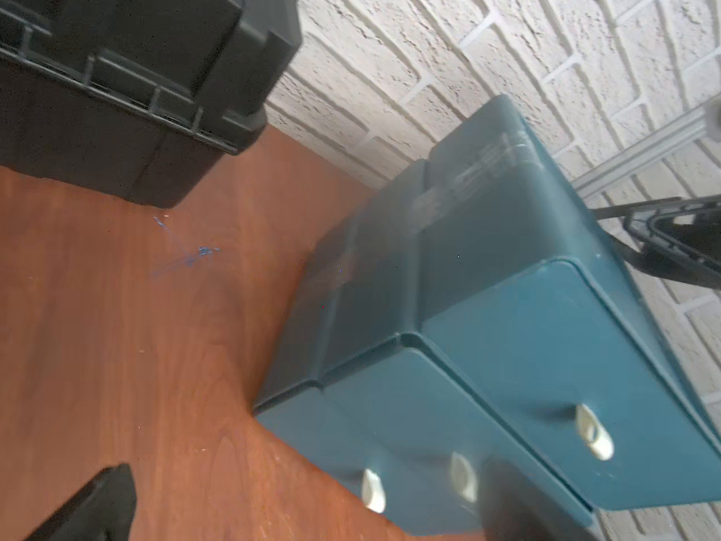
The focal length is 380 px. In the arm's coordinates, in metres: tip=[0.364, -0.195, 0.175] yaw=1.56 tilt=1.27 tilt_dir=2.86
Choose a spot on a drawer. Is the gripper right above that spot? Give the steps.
Drawer: at (536, 342)
Spot straight below the gripper: (96, 539)
Gap right in the image ≈ 0.120 m
Gap up in the image ≈ 0.065 m
Image right, in the arm's axes = (cos(yaw), sin(yaw)) = (cos(1.56), sin(1.56)) = (0.011, 1.000)
Image up, in the arm's axes = (-sin(yaw), cos(yaw)) = (-1.000, 0.011)
Move = gap right × image right + gap up × image up = 0.120 × (0.011, 1.000) + 0.065 × (-1.000, 0.011) = (-0.064, 0.121) m
Target = tip + move = (0.364, -0.195) + (-0.064, 0.121) = (0.300, -0.074) m
Distance to move = √((-0.064)² + 0.121²) = 0.137 m
Lined up (within 0.02 m)? 0.137 ≥ 0.02, so no
